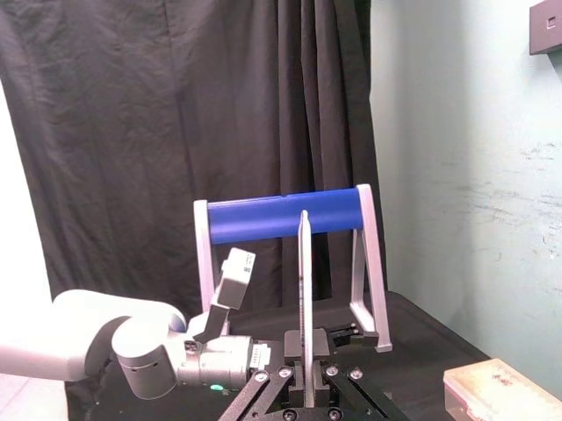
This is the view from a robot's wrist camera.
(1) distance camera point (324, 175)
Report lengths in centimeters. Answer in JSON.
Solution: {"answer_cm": 94.3}
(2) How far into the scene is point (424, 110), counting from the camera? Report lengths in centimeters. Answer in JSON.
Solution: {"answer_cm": 104.6}
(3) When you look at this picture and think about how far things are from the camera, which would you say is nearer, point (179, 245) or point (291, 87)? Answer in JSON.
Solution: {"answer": "point (291, 87)"}
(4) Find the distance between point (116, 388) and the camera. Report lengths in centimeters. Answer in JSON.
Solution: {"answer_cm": 54.7}
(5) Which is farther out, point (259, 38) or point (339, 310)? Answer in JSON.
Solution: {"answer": "point (259, 38)"}
